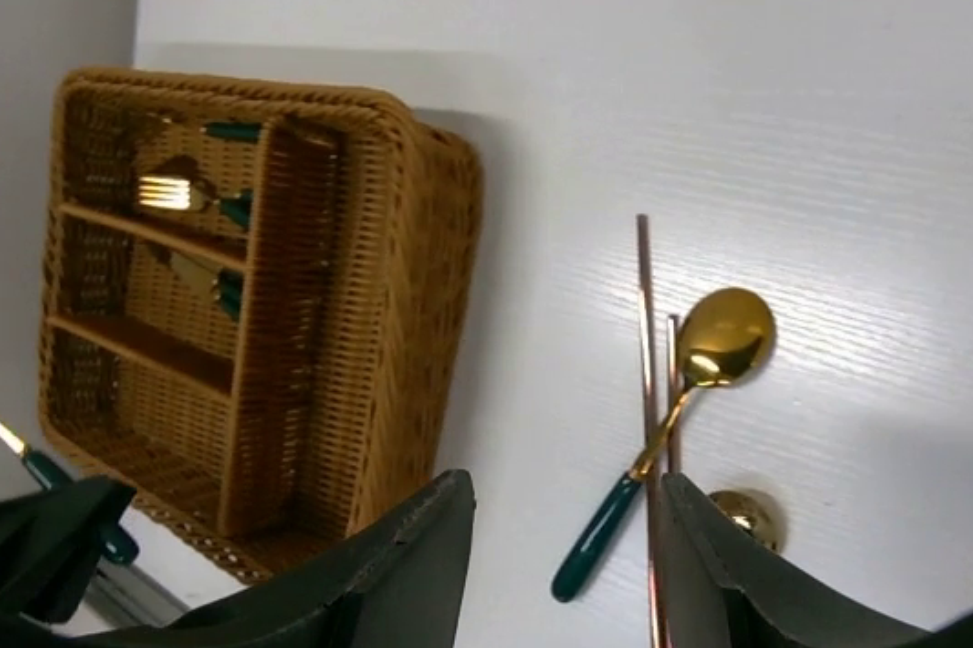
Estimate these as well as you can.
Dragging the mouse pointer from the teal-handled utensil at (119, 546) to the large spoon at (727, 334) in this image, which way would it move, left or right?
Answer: right
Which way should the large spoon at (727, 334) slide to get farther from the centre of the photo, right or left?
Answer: right
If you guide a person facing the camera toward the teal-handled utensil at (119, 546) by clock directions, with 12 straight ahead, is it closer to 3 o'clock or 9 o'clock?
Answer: 3 o'clock
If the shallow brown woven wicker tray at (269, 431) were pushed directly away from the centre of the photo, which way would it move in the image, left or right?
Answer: left
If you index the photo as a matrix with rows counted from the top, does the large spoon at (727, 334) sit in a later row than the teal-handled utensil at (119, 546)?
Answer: no
